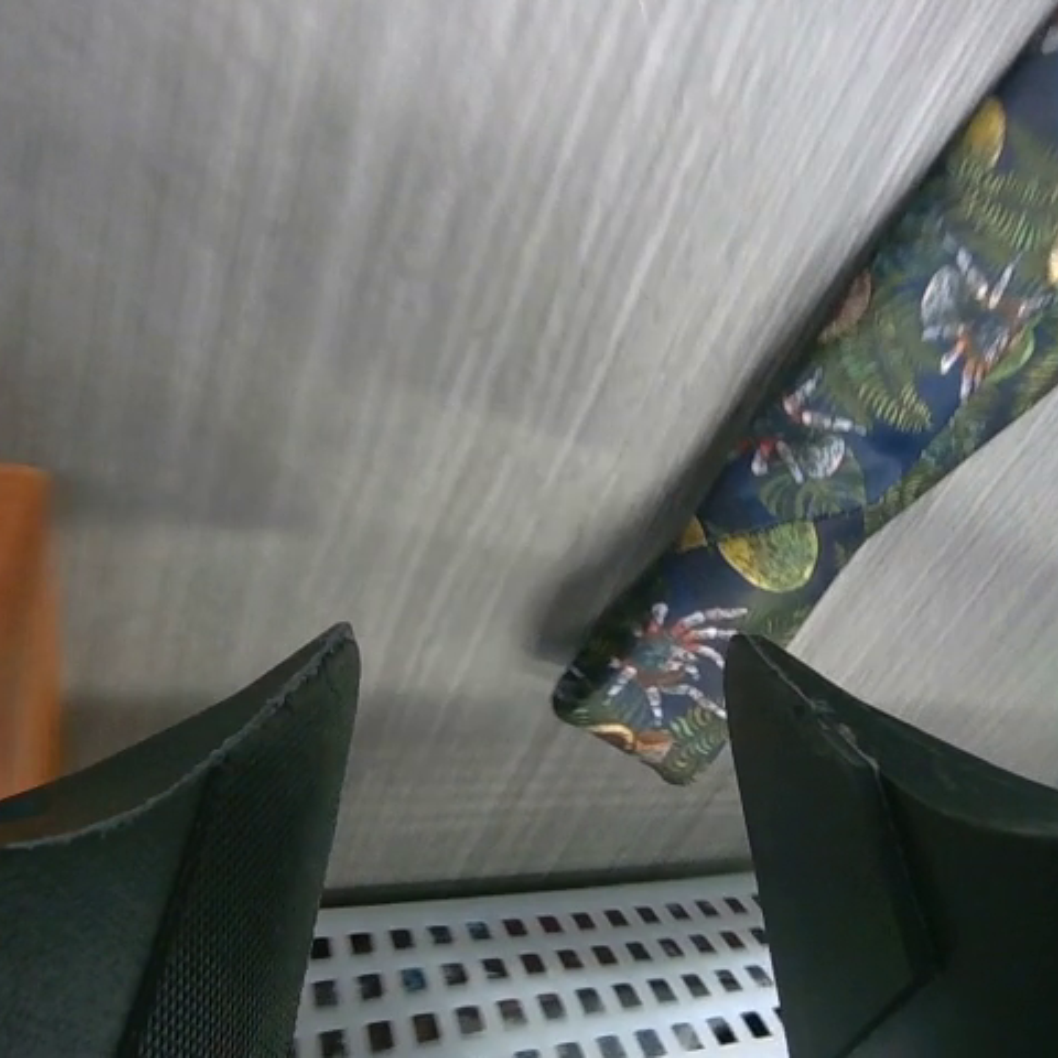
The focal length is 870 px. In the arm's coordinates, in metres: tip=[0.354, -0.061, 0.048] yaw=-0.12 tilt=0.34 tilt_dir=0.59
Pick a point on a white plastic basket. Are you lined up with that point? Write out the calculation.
White plastic basket: pixel (622, 970)
Going straight down, the gripper lands at: (504, 520)
Offset right in the picture ≈ 0.019 m
Offset up in the picture ≈ -0.123 m
Picture right, in the arm's axes = (cos(yaw), sin(yaw)) = (cos(-0.12), sin(-0.12)) = (0.993, -0.120)
Picture up, in the arm's axes = (-sin(yaw), cos(yaw)) = (0.120, 0.993)
Move = offset right × picture right + offset up × picture up = 0.019 × (0.993, -0.120) + (-0.123) × (0.120, 0.993) = (0.004, -0.124) m
New position = tip + move = (0.354, -0.061) + (0.004, -0.124) = (0.358, -0.185) m
Length of the move = √(0.004² + (-0.124)²) = 0.124 m
Lined up (within 0.02 m)? 0.124 ≥ 0.02, so no
